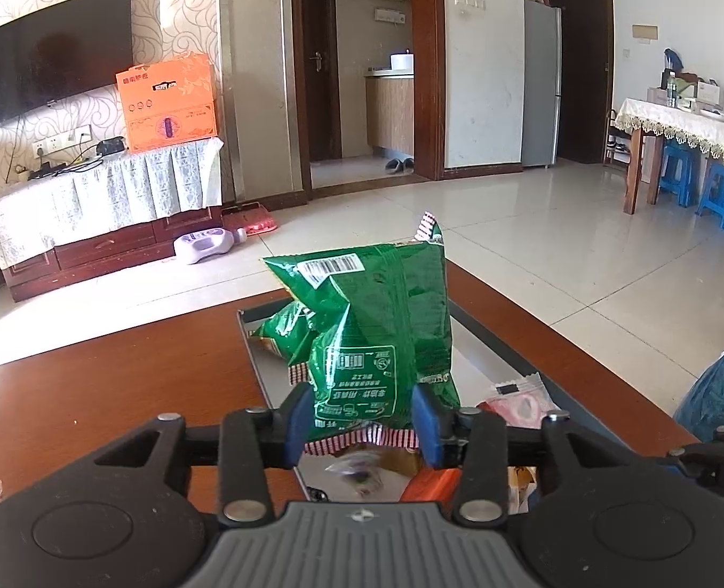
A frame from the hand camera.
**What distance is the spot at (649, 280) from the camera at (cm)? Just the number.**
137.5

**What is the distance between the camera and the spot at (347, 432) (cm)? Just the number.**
20.9

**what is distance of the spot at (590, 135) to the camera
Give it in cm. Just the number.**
365.8

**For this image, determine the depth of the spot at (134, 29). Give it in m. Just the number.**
1.448

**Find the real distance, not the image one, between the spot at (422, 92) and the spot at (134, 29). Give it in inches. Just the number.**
75.5

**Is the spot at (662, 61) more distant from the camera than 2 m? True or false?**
True

